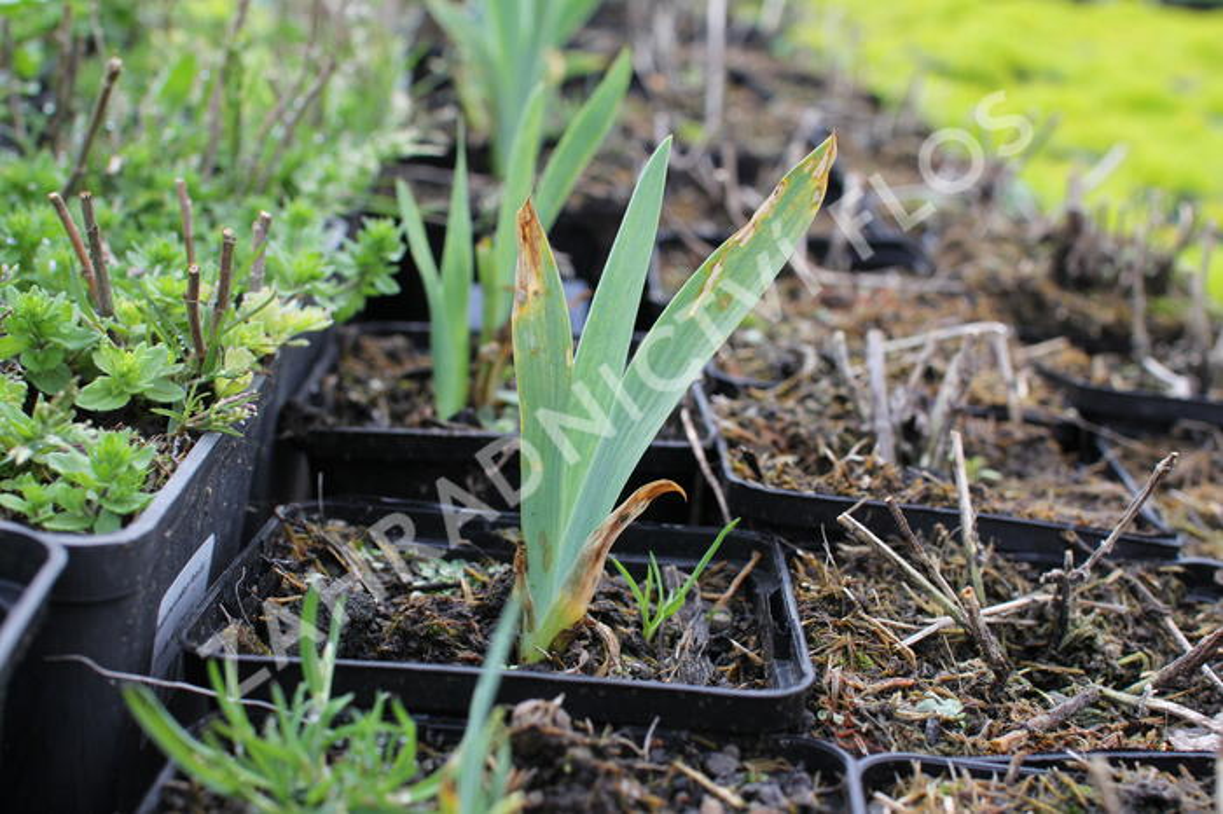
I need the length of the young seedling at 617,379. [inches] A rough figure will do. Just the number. 4
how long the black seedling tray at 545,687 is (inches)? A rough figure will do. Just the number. 4
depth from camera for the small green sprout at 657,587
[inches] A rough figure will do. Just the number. 12
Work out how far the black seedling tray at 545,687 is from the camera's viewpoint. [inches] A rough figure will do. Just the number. 10
